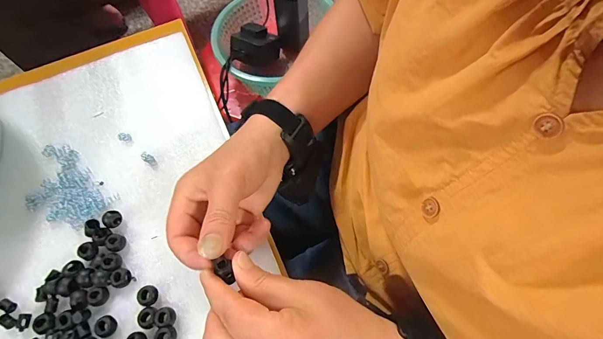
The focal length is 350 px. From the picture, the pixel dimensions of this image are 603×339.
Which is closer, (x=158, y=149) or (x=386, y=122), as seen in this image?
(x=386, y=122)

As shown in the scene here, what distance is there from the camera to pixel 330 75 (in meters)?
0.348

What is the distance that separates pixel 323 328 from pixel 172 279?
17.9 centimetres

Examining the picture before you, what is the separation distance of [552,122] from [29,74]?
57.2 centimetres

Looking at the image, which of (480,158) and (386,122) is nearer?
(480,158)

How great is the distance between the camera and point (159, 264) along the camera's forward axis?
0.335 meters

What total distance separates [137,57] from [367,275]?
394 millimetres

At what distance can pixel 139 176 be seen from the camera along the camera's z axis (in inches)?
14.91

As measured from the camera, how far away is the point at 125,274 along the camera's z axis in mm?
327

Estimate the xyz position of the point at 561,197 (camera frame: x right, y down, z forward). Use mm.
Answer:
(122, 13, 164)

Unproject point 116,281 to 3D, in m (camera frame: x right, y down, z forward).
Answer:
(-0.169, 0.103, 0.320)

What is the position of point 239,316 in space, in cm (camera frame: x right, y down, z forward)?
(-3.8, 9.0, 21.4)

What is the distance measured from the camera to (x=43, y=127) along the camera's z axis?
41.5 cm

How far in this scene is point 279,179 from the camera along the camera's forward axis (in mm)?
331

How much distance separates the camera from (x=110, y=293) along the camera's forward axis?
325 millimetres

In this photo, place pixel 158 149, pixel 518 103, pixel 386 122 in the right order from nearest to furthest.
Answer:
pixel 518 103, pixel 386 122, pixel 158 149

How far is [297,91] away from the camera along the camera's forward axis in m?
0.334

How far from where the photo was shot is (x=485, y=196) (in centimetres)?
19.9

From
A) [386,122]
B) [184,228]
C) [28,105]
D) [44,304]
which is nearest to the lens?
[386,122]

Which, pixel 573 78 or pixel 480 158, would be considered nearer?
pixel 573 78

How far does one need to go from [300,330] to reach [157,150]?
0.890ft

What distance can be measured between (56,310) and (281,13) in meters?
0.586

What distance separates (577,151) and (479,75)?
0.059m
